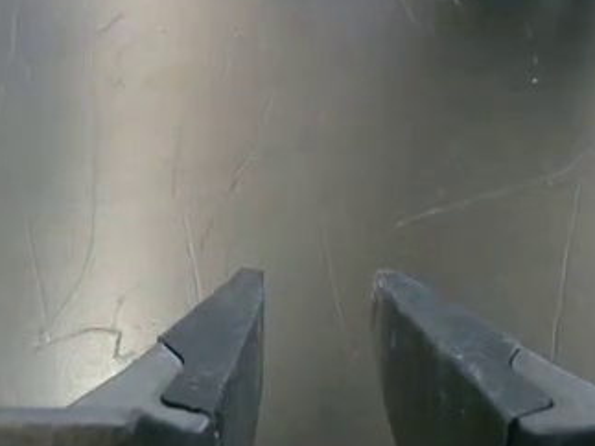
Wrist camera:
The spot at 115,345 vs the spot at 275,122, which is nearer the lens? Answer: the spot at 115,345
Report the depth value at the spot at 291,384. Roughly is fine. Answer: 191 mm
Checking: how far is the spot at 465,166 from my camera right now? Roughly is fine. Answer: 220 mm
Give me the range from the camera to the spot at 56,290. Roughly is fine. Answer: 197 mm
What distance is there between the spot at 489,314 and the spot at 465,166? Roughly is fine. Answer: 54 mm
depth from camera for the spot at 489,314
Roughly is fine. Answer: 202 mm
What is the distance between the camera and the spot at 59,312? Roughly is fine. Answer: 194 mm
